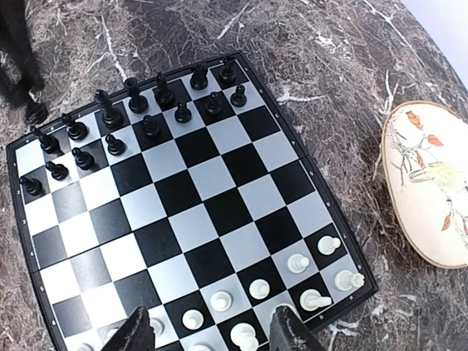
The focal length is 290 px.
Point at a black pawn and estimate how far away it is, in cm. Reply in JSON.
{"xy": [182, 115], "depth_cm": 25.5}
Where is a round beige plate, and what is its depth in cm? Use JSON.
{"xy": [431, 152], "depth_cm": 26.4}
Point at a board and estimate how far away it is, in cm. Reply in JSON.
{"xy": [204, 208], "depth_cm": 23.4}
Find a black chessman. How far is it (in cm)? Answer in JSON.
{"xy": [138, 104], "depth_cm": 25.6}
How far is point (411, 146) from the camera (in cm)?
26.6
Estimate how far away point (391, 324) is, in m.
0.212
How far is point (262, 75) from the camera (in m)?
0.303
